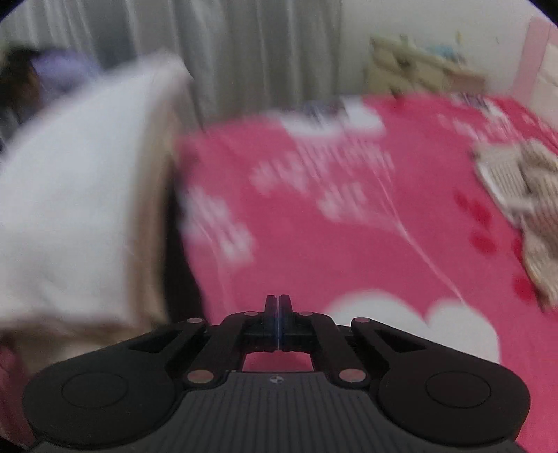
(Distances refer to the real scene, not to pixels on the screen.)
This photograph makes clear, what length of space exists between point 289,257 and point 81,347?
0.233m

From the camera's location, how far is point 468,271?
25.6cm

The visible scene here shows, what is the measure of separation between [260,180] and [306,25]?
1.094 meters

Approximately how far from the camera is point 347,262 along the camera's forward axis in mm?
270

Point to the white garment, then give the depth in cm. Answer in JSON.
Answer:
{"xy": [80, 195], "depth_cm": 15.3}

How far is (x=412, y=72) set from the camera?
930mm

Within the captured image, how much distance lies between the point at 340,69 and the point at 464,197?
1.245m

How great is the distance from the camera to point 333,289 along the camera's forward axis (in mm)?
253

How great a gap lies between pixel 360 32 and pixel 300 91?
53.5 cm

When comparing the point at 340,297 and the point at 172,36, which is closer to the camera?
the point at 340,297

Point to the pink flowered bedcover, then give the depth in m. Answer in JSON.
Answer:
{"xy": [331, 244], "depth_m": 0.284}

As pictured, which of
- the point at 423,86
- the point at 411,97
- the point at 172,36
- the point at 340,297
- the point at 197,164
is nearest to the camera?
the point at 340,297

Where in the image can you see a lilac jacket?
(59, 66)

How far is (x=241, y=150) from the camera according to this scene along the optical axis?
389 mm

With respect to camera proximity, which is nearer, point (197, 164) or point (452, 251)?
point (452, 251)

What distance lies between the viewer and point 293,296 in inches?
9.81

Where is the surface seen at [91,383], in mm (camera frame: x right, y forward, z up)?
(-44, 43, -35)

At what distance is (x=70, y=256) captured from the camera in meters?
0.138

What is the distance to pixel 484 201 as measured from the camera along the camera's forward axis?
12.80 inches

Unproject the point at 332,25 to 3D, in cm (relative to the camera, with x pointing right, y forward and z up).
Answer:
(27.3, 96.6, 107.0)
